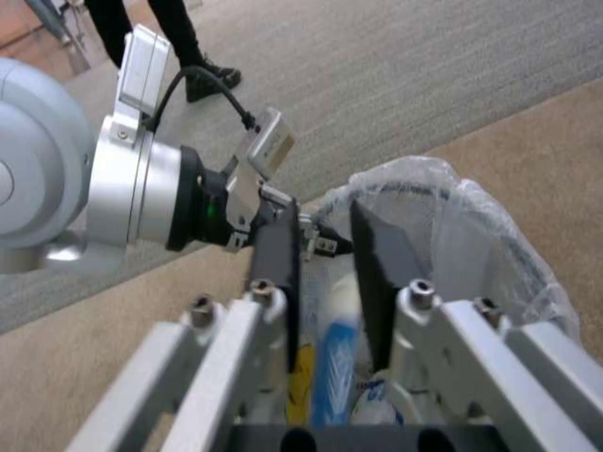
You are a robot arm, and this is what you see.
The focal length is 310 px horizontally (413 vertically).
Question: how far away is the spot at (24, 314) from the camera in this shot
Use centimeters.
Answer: 88.7 cm

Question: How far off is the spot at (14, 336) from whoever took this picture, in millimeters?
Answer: 854 mm

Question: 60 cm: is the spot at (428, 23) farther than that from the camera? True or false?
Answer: true

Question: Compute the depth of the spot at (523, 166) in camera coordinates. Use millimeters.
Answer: 628 mm

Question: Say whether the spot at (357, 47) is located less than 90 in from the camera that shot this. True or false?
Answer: true

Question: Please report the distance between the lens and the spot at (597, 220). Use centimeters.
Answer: 51.4 cm

